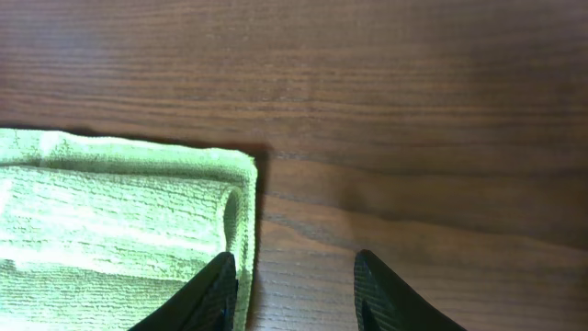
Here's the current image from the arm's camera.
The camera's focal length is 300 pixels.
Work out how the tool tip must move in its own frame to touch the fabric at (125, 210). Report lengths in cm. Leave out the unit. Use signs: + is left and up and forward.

9.4, -2.2, 6.9

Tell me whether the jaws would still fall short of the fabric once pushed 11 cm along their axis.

nope

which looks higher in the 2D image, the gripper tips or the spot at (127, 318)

the gripper tips

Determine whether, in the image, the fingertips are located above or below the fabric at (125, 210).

below

